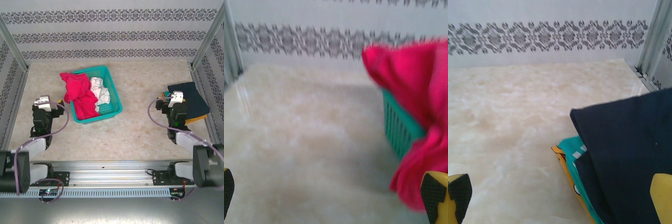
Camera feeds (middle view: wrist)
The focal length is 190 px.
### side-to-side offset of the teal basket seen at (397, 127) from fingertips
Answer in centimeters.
9.6 cm right

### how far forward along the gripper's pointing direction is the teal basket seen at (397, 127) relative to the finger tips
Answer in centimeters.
15.2 cm

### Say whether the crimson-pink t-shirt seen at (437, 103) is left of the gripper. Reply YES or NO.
NO

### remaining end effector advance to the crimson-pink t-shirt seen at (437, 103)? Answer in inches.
2.7 in

